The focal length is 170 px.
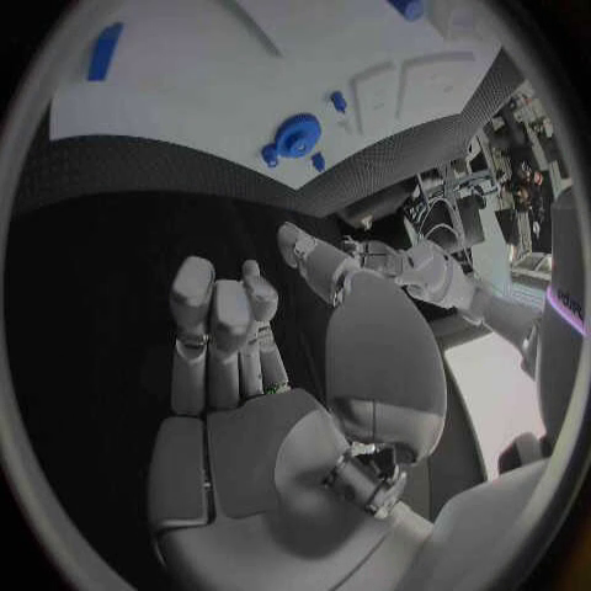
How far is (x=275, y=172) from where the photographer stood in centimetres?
25.4

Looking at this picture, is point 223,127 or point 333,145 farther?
point 333,145

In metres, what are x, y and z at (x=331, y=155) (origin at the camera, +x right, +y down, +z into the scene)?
(0.075, -0.205, 0.257)

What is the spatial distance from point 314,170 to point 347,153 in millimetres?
72

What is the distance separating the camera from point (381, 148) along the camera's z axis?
0.883ft

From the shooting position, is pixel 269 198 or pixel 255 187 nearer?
pixel 255 187

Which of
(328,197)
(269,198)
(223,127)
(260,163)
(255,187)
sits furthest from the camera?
(328,197)

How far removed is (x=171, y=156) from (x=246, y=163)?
10.4cm

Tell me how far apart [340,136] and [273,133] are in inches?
4.51

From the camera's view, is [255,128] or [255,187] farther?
[255,187]

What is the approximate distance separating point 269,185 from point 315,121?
0.153 metres

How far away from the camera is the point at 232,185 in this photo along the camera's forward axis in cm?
23.7

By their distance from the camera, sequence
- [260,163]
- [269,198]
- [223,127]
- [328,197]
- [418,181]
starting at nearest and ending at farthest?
[223,127]
[260,163]
[269,198]
[328,197]
[418,181]

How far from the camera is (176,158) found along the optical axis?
0.130 meters

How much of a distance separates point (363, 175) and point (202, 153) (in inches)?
16.68

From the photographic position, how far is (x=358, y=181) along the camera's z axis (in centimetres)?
43.5

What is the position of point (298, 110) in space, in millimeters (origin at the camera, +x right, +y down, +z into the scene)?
(9, -166, 141)

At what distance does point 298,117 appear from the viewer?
0.148 meters

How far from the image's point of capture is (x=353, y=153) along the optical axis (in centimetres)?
26.6

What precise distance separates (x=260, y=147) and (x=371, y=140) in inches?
8.25

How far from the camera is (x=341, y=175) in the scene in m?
0.364

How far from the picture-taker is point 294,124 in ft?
0.492

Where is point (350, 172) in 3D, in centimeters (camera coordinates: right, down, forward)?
(15.2, -25.0, 36.3)
